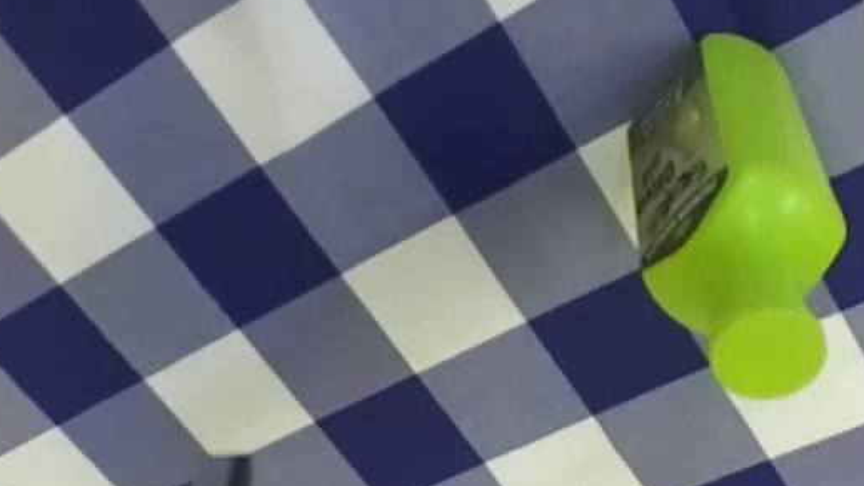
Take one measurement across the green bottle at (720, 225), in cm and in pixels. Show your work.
Physical size ~ 4.3 cm
Opposite edges: (640, 258), (828, 183)
Size in pixels = sqrt((828 - 640)**2 + (258 - 183)**2) = 202 px
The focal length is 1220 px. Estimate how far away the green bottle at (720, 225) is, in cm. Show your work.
Distance = focal length * physical size / size in pixels = 1220 * 4.3 / 202 = 26.0 cm
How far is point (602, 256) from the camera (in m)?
0.37
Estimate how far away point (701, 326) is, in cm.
27.1
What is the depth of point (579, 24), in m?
0.33
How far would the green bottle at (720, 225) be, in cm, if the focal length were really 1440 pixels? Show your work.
Distance = focal length * physical size / size in pixels = 1440 * 4.3 / 202 = 30.7 cm
